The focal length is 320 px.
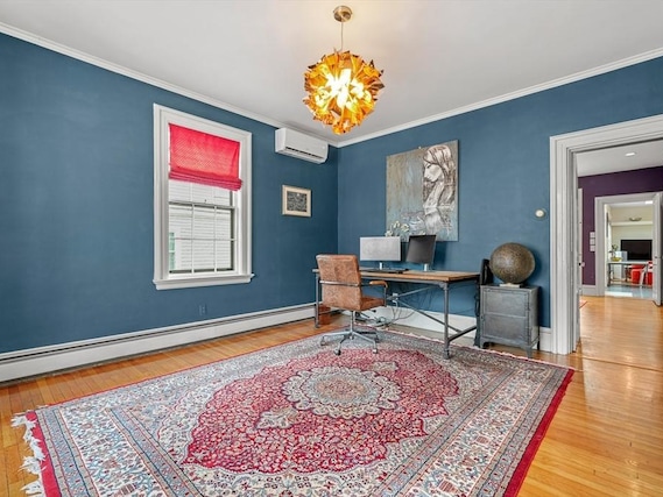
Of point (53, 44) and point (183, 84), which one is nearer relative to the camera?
point (53, 44)

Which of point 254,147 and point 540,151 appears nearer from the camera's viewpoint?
point 540,151

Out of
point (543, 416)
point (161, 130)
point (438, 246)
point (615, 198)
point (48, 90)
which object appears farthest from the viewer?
point (615, 198)

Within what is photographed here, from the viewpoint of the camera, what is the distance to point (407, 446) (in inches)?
66.2

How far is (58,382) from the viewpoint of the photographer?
2.58 m

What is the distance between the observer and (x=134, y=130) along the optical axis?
323cm

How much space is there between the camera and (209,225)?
12.8 feet

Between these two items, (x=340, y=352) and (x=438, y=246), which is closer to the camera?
(x=340, y=352)

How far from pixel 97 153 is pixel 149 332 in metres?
1.78

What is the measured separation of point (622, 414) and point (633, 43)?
2901 millimetres

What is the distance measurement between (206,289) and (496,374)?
3.07 m

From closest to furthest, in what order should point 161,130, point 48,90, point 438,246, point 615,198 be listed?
point 48,90 → point 161,130 → point 438,246 → point 615,198

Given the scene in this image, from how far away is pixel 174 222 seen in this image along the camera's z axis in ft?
11.8

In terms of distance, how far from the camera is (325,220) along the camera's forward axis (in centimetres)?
517

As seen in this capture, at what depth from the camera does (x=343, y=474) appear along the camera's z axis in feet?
4.84

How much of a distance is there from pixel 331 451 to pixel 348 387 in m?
0.79

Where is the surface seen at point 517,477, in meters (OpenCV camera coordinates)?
(0.84, 1.03, 1.45)

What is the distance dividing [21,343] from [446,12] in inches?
162

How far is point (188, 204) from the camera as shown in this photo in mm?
3695

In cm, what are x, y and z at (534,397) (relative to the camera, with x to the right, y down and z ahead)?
(141, 104, 224)

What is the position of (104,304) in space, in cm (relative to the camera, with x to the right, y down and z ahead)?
(-210, 52, 302)

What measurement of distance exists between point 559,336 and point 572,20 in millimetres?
2763

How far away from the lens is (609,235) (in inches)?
470
